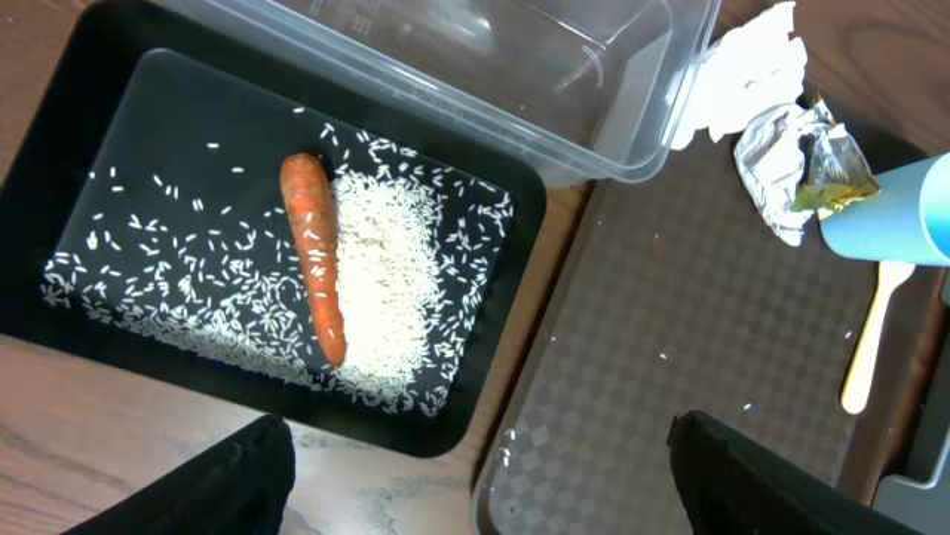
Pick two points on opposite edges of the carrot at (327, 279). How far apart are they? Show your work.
Physical span ≈ 12.2 cm
Edges: (296, 154), (345, 352)
Span in the image = √((345 − 296)² + (352 − 154)²) = 204 px
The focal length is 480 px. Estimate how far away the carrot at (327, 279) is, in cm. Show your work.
Depth = focal length × physical span ÷ span in the image = 480 × 12.2 ÷ 204 = 28.7 cm
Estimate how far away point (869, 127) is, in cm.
39.7
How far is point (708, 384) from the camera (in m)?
0.360
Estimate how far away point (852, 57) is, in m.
0.395
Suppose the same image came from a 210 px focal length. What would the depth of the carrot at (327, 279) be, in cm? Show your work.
Depth = focal length × physical span ÷ span in the image = 210 × 12.2 ÷ 204 = 12.6 cm
